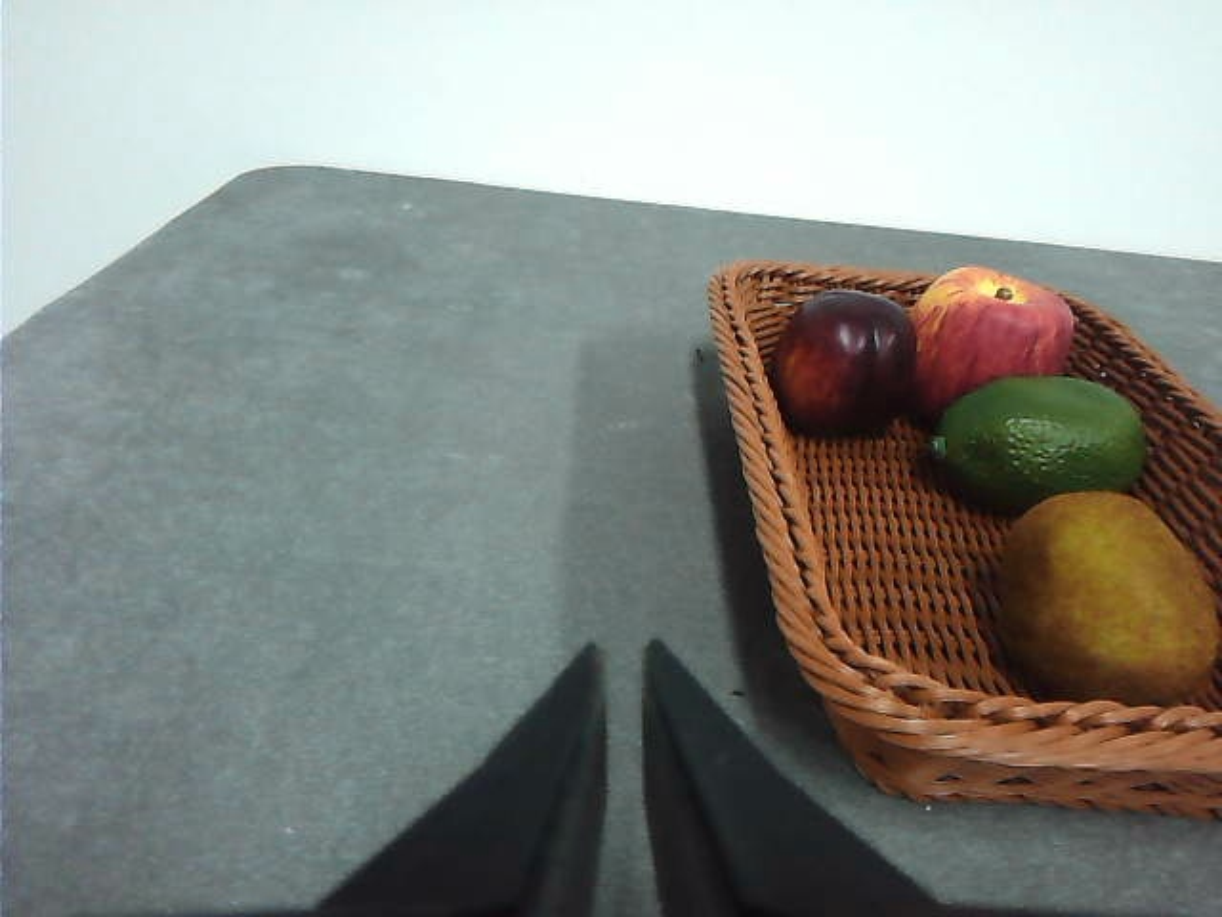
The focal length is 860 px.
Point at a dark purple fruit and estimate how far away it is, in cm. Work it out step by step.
Position in the image: (844, 356)
Edges: (843, 291), (843, 434)
Size in pixels = 434 - 291 = 143 px
True size ≈ 6.4 cm
Distance from the camera = focal length * true size / size in pixels = 860 * 6.4 / 143 = 38.5 cm
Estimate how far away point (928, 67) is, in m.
0.655
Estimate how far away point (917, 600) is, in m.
0.310
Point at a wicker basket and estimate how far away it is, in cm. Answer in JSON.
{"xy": [802, 612], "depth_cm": 22.1}
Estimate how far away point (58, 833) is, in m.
0.214
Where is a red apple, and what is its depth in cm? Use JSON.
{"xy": [993, 331], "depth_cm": 37.1}
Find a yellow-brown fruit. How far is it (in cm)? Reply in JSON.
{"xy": [1108, 598], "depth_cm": 25.4}
